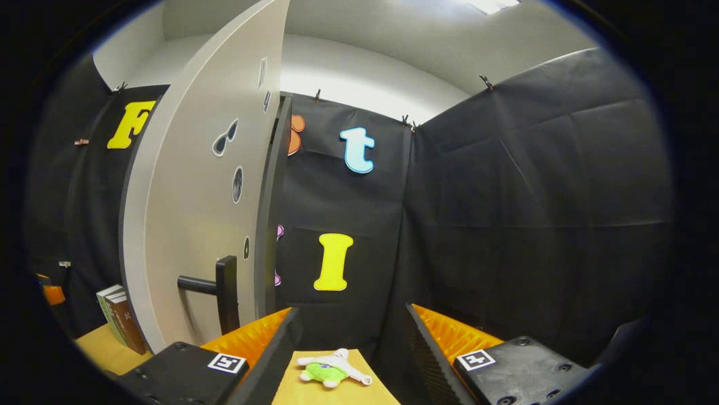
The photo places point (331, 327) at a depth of 37.8 in.
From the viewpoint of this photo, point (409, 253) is 43.1 in away.
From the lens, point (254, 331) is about 3.7 in away.
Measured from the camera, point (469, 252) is 29.2 in away.
